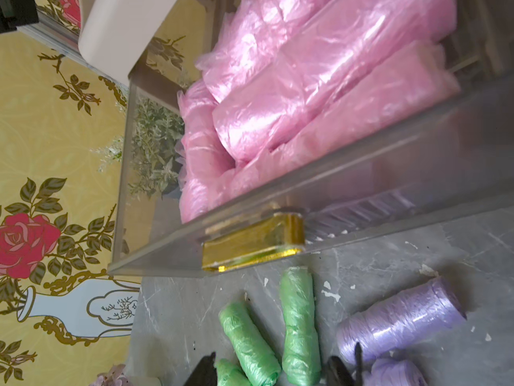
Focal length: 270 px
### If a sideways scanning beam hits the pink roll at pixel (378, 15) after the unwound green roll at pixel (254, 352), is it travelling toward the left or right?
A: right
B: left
A

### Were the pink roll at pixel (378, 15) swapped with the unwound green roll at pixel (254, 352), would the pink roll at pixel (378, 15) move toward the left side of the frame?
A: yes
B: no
A

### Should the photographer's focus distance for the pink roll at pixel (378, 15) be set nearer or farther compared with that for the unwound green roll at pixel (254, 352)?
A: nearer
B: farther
A

